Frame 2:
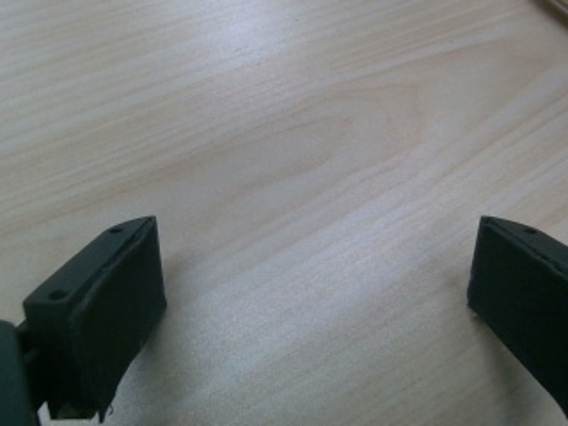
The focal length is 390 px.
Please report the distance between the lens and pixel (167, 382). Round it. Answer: 10 cm
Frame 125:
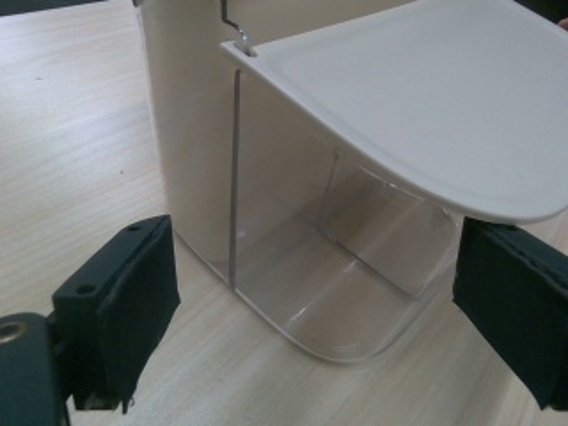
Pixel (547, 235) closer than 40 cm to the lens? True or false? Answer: True
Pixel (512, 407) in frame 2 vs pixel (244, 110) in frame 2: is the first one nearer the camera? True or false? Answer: True
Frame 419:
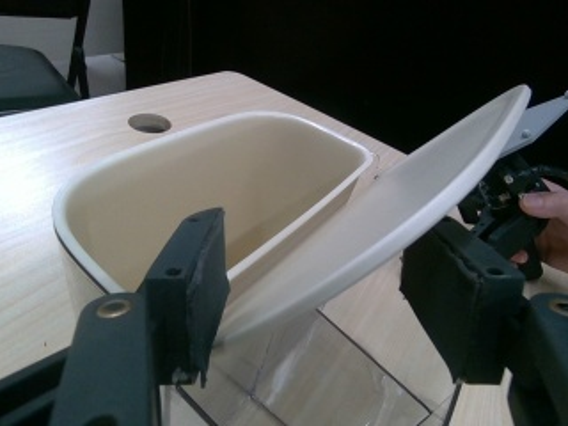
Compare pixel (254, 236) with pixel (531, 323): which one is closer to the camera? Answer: Pixel (531, 323)
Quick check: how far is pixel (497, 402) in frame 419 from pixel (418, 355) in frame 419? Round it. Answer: 6 cm
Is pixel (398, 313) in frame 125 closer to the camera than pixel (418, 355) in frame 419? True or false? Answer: True
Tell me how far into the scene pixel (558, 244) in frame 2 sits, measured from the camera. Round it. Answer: 7 cm
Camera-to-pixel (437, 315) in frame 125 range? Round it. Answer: 20 cm
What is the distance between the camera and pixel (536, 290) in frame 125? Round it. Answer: 7 cm
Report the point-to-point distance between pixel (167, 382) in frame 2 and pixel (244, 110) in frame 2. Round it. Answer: 9 cm
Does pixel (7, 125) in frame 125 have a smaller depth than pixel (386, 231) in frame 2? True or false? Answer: False
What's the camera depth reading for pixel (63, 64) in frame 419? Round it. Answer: 171 cm
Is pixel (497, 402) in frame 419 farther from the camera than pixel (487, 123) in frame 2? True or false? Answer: True
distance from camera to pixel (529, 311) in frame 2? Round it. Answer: 7 cm
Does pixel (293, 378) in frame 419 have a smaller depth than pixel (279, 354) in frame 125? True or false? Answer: False
